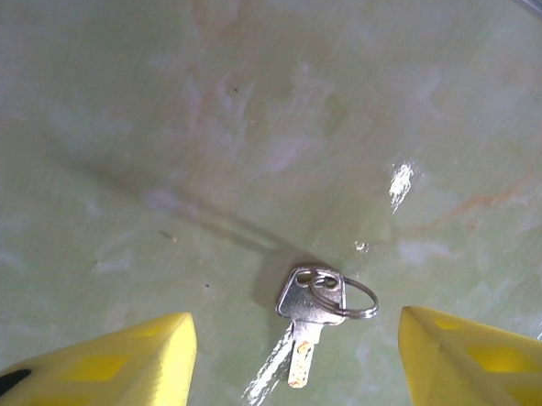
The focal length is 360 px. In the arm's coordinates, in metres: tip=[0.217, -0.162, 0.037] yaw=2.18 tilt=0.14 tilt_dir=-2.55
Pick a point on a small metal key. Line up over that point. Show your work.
Small metal key: at (297, 305)
Spot straight below the gripper: (295, 269)
Error right in the picture ≈ 0.000 m
Error up in the picture ≈ -0.014 m
Picture right, in the arm's axes = (cos(yaw), sin(yaw)) = (cos(2.18), sin(2.18)) = (-0.572, 0.820)
Picture up, in the arm's axes = (-sin(yaw), cos(yaw)) = (-0.820, -0.572)
Move = error right × picture right + error up × picture up = 0.000 × (-0.572, 0.820) + (-0.014) × (-0.820, -0.572) = (0.011, 0.008) m
New position = tip + move = (0.217, -0.162) + (0.011, 0.008) = (0.228, -0.154) m
Distance to move = √(0.011² + 0.008²) = 0.014 m
Lined up before moving (within 0.02 m)? 0.014 < 0.02, so yes
